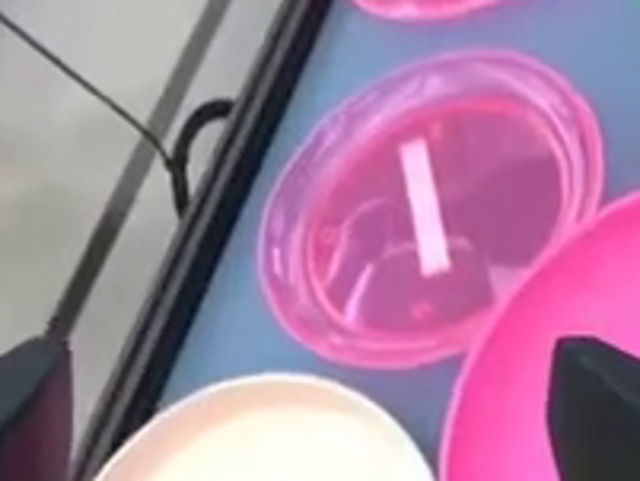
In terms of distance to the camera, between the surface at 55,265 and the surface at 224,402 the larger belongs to the surface at 55,265.
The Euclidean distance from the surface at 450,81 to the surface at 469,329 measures 13.2 cm.
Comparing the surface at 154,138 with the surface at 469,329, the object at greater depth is the surface at 154,138.
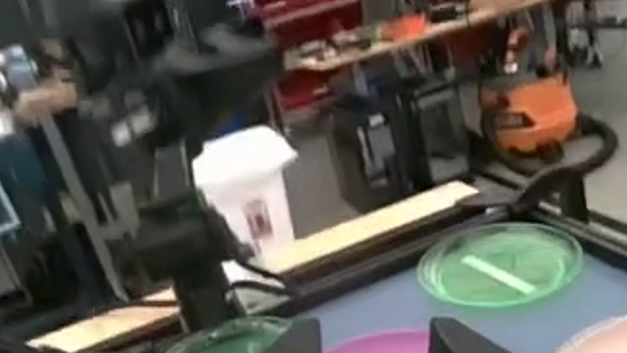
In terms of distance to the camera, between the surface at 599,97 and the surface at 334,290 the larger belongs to the surface at 599,97.
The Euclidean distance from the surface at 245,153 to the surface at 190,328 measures 192.1 cm.
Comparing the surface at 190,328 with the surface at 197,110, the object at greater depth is the surface at 190,328.
